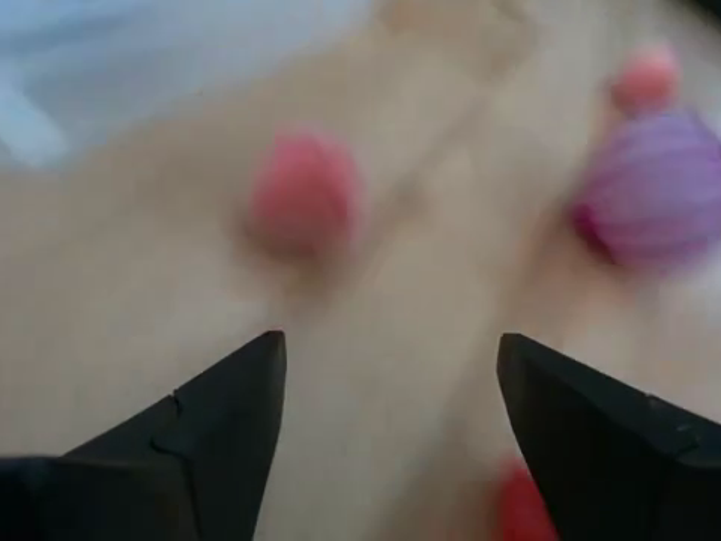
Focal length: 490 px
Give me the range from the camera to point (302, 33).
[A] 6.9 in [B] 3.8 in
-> [A] 6.9 in
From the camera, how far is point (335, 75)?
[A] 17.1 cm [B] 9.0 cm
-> [A] 17.1 cm
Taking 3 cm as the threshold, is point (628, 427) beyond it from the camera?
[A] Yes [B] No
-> [A] Yes
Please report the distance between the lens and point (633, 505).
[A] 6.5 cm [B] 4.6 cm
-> [A] 6.5 cm
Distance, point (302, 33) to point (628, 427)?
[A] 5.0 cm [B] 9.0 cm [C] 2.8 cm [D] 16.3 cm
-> [D] 16.3 cm
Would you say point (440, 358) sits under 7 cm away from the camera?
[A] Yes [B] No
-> [B] No
